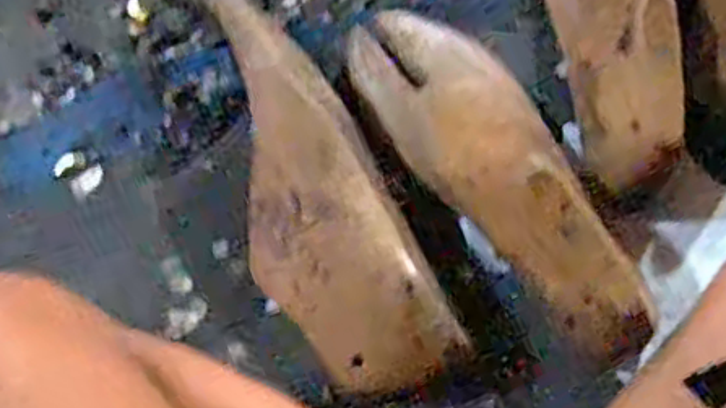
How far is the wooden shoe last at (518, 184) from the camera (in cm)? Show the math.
Opposite edges: (375, 14), (645, 341)
Physical span: about 23.2 cm
Apparent span = sqrt((645 - 375)^2 + (341 - 14)^2) = 424 px
Focal length: about 950 px
Depth = focal length * physical span / apparent span = 950 * 23.2 / 424 = 52.0 cm
